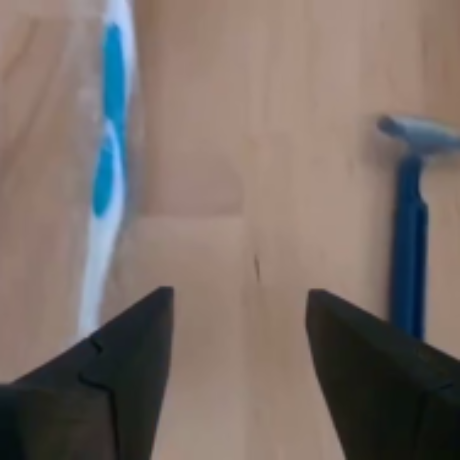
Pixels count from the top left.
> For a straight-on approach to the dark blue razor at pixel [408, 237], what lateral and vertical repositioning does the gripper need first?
right by 6.2 cm, then up by 0.1 cm
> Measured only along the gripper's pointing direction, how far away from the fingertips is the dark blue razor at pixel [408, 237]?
~4.5 cm
